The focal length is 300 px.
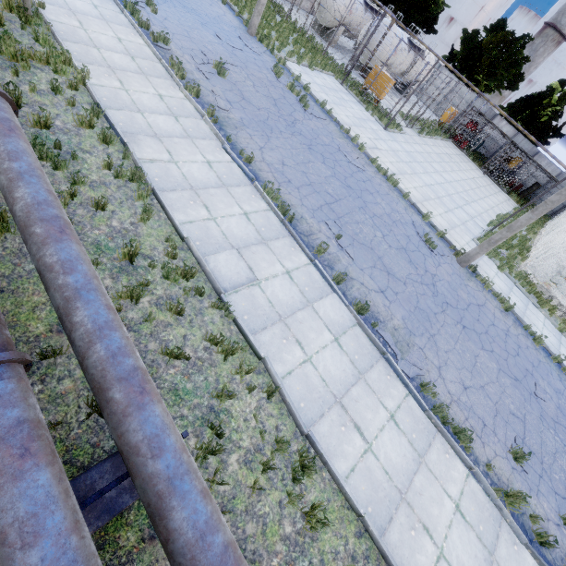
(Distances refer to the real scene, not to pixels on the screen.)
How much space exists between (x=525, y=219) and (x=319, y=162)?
8.04m

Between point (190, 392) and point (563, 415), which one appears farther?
point (563, 415)

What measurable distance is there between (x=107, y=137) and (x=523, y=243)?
2314 centimetres

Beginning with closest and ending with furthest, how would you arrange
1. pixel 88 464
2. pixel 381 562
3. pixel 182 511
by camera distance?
pixel 182 511
pixel 88 464
pixel 381 562

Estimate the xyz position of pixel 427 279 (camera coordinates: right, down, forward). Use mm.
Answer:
(5316, -138, 10841)

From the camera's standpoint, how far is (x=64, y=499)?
2.61 metres

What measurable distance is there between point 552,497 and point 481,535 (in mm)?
3327

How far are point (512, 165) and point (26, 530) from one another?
122 feet

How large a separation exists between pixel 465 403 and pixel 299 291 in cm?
543

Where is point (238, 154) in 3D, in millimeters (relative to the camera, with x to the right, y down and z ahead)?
(-1405, -4088, 9355)

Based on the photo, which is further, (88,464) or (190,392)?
(190,392)

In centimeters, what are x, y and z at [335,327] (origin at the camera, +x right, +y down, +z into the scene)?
(127, 106, 712)

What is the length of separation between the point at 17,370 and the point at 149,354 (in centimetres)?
190

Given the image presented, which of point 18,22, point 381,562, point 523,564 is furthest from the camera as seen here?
point 18,22

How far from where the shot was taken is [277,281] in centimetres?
707

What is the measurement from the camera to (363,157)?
14650 mm

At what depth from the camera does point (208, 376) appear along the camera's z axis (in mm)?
5025

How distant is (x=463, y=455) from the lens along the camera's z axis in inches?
262

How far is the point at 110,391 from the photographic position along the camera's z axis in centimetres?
318

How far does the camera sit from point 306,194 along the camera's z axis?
10.0 metres

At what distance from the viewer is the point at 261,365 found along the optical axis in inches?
222

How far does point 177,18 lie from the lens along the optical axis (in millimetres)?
13292
